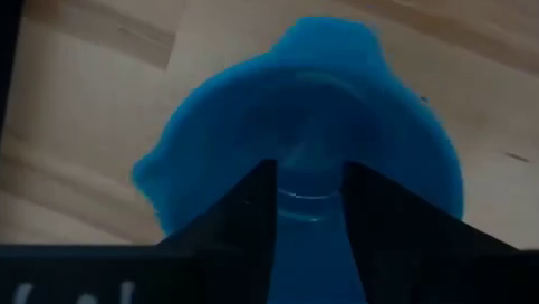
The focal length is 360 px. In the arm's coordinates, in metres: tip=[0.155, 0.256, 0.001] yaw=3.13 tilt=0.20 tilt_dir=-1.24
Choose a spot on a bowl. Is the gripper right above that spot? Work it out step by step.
Bowl: at (300, 105)
Going straight down, the gripper lands at: (312, 165)
Error right in the image ≈ -0.004 m
Error up in the image ≈ 0.021 m
Image right, in the arm's axes = (cos(yaw), sin(yaw)) = (cos(3.13), sin(3.13)) = (-1.000, 0.012)
Image up, in the arm's axes = (-sin(yaw), cos(yaw)) = (-0.012, -1.000)
Move = error right · image right + error up · image up = -0.004 · (-1.000, 0.012) + 0.021 · (-0.012, -1.000) = (0.004, -0.021) m
Target = tip + move = (0.155, 0.256) + (0.004, -0.021) = (0.159, 0.235) m
Distance to move = √(0.004² + (-0.021)²) = 0.021 m
Lined up (within 0.02 m)? 0.021 ≥ 0.02, so no
